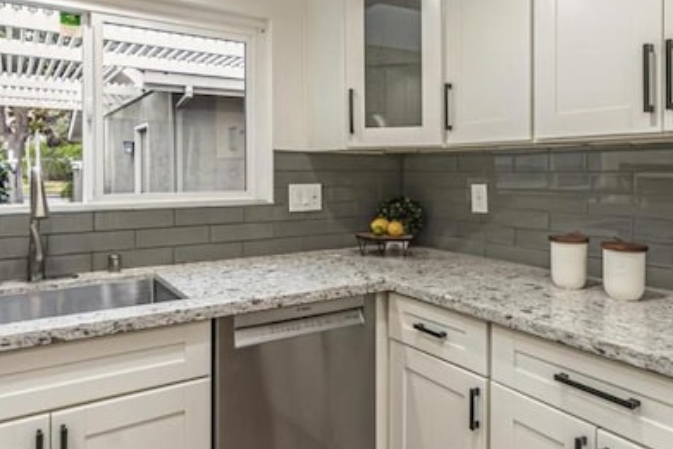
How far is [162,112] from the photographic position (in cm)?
209

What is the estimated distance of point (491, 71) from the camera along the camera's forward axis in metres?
1.75

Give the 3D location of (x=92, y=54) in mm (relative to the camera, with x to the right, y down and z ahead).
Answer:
(-935, -654, 1890)

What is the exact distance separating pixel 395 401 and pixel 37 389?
3.65ft

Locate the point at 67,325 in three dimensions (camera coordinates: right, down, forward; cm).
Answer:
(-66, 25, 128)

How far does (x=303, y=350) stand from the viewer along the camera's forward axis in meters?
1.66

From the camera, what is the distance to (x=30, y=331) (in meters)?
1.24

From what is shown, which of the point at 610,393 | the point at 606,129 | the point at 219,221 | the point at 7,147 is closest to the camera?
the point at 610,393

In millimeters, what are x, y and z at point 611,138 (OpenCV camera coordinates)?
(798, -254, 1486)

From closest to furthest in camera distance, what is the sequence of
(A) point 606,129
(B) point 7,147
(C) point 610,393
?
(C) point 610,393 → (A) point 606,129 → (B) point 7,147

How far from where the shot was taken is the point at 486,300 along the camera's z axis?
5.02 ft

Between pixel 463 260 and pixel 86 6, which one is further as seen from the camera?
pixel 463 260

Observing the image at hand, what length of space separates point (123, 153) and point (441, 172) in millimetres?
1400

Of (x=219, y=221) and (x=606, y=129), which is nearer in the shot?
(x=606, y=129)

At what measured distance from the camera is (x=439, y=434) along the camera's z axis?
169 cm

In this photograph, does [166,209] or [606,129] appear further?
[166,209]

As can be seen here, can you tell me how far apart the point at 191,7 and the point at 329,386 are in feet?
5.12

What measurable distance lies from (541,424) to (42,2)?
2.09m

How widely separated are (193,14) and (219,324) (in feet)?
4.30

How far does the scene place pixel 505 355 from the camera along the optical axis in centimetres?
146

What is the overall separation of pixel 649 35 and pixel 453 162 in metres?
1.08

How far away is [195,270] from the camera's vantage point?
1.96m

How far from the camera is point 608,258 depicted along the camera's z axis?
1528 mm
